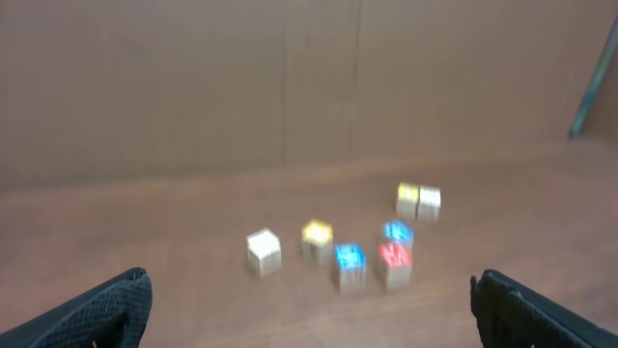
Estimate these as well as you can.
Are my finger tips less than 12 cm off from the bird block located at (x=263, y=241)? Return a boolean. false
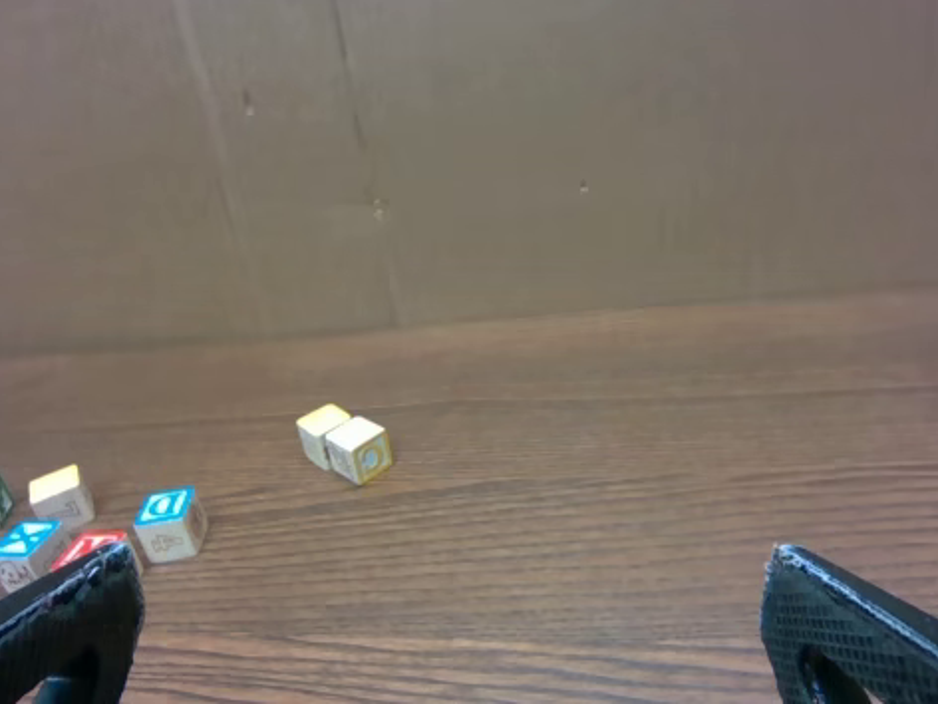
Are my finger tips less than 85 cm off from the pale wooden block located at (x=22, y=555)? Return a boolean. true
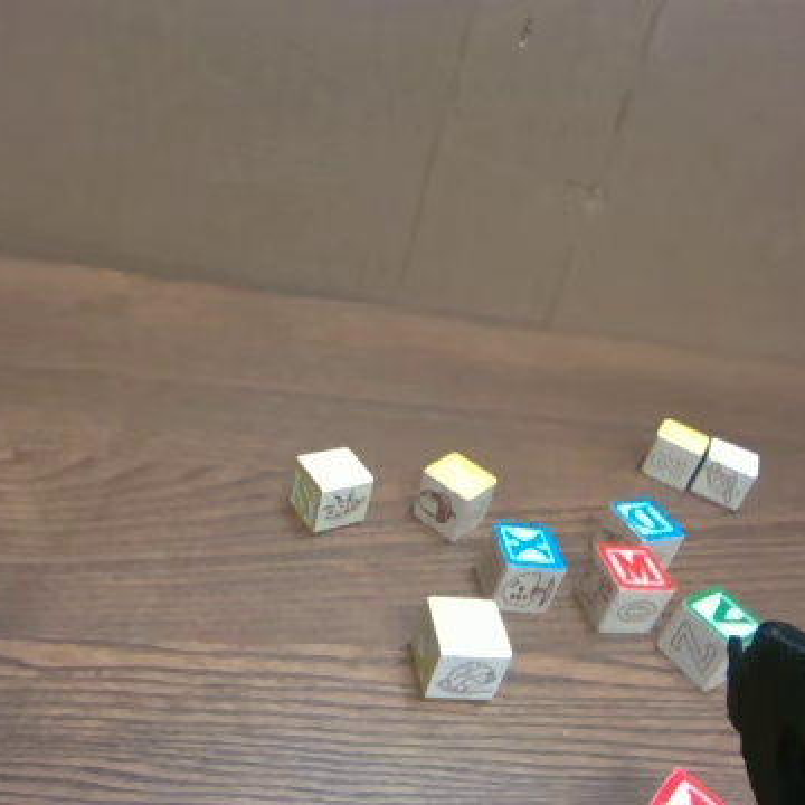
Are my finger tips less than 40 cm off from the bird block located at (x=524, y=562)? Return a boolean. true
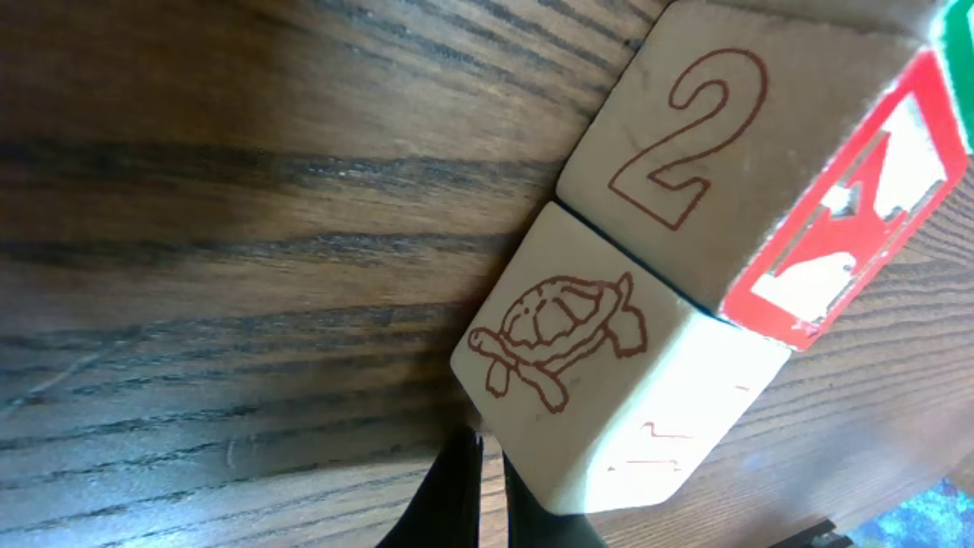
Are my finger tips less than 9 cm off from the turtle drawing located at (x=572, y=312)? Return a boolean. true
